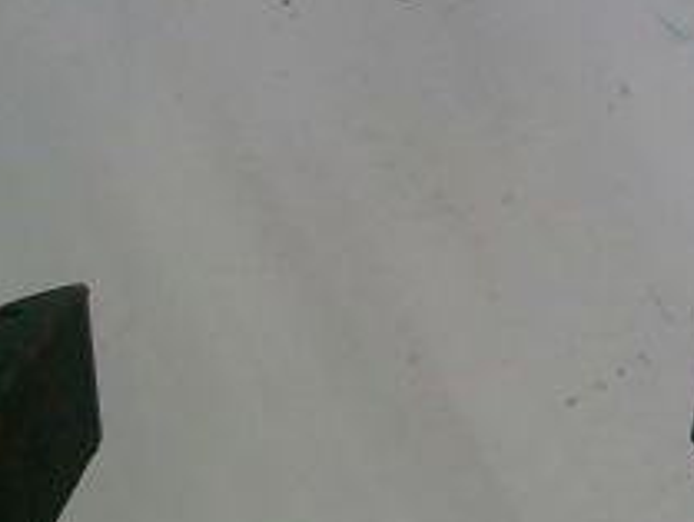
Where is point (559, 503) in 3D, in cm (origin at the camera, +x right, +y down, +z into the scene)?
(7.4, 8.5, 25.3)

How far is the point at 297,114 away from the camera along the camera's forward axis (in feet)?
0.839

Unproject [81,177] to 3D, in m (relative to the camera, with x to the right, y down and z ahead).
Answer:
(-0.093, -0.029, 0.251)

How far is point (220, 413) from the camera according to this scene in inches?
9.80

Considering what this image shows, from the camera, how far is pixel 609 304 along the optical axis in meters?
0.258

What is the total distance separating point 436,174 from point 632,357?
0.095 meters

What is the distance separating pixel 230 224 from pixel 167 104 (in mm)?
48

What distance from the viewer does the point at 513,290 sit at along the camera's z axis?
0.256 meters

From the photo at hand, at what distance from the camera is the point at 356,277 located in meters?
0.254

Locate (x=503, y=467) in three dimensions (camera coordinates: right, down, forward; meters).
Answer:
(0.055, 0.072, 0.252)

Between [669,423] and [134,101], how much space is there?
0.220m

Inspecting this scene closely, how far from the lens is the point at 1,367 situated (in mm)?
73

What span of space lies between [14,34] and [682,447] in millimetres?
277

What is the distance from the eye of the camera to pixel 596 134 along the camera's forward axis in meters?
0.260

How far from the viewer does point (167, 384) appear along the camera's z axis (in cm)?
24.9

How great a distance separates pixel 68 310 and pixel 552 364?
201 mm

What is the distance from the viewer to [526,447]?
0.831 ft

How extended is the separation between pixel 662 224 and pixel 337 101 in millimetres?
124
